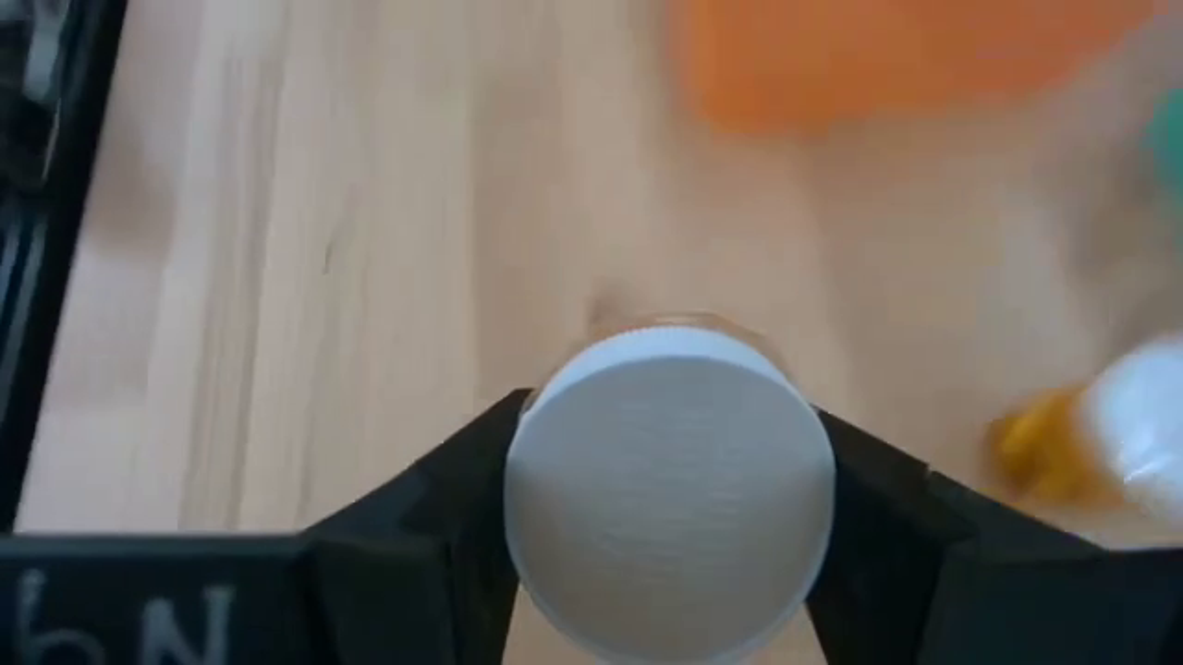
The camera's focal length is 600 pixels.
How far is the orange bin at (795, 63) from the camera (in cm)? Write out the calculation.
Actual size: about 16.3 cm
Edges: (681, 65), (1082, 65)
Size in the image = 1082 - 681 = 401 px
Depth = focal length * actual size / size in the image = 600 * 16.3 / 401 = 24.4 cm
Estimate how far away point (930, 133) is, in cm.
25.2
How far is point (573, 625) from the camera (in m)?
0.08
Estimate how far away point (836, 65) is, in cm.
23.5
